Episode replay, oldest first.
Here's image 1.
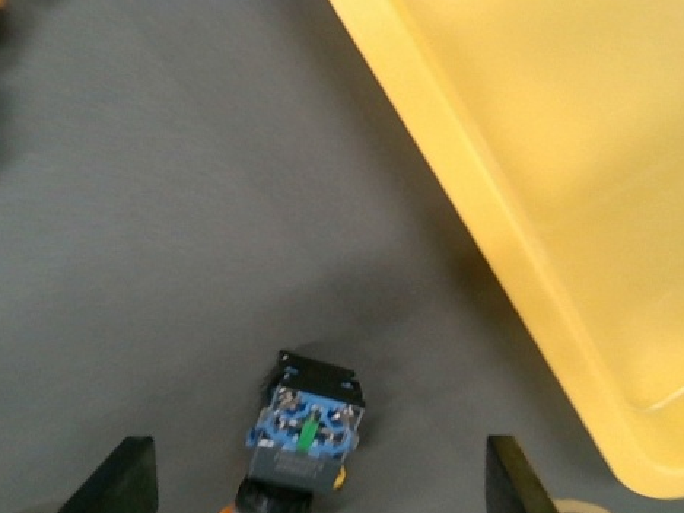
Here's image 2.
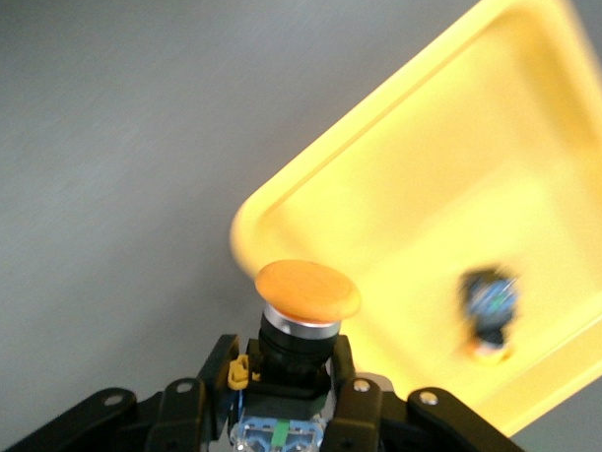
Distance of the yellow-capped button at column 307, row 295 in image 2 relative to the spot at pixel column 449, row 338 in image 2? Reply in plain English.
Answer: The actual distance between the spot at pixel column 449, row 338 in image 2 and the yellow-capped button at column 307, row 295 in image 2 is close to 0.264 m.
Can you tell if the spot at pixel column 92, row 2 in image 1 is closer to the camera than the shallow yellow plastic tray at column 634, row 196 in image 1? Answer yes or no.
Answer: Yes.
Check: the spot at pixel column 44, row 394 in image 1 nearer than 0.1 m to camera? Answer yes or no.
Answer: No.
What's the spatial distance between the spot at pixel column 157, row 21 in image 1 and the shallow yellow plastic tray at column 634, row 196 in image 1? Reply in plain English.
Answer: The distance separating the spot at pixel column 157, row 21 in image 1 and the shallow yellow plastic tray at column 634, row 196 in image 1 is roughly 0.183 m.
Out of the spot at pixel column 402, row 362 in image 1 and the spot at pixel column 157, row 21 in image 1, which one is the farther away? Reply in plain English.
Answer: Between the spot at pixel column 402, row 362 in image 1 and the spot at pixel column 157, row 21 in image 1, the object deeper in the scene is the spot at pixel column 402, row 362 in image 1.
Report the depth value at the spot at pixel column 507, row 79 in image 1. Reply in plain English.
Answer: The picture puts the spot at pixel column 507, row 79 in image 1 at a depth of 0.196 m.
